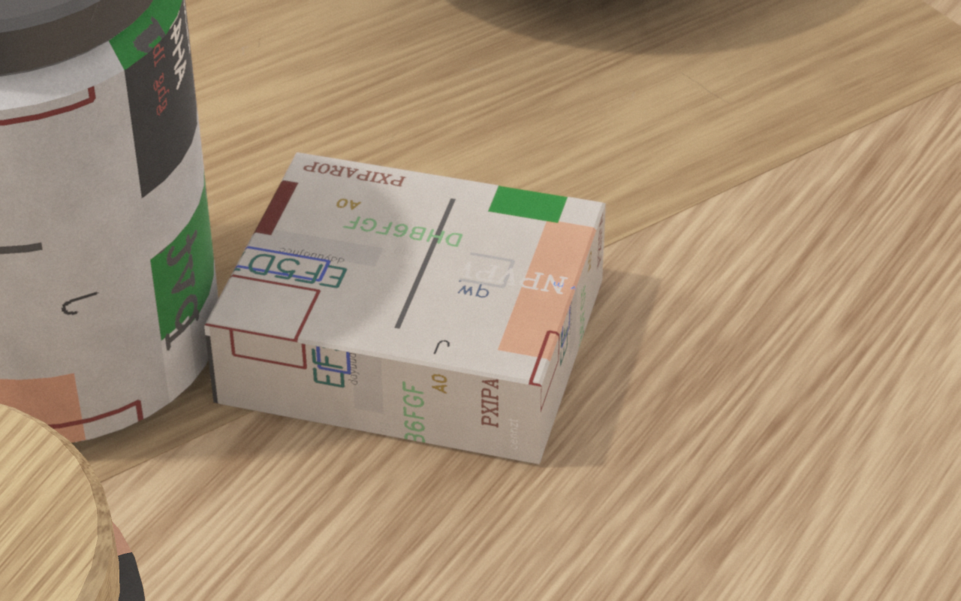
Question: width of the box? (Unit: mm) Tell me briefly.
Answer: Somewhere near 94 millimetres.

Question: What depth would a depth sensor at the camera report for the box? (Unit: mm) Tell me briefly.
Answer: Maybe 565 millimetres.

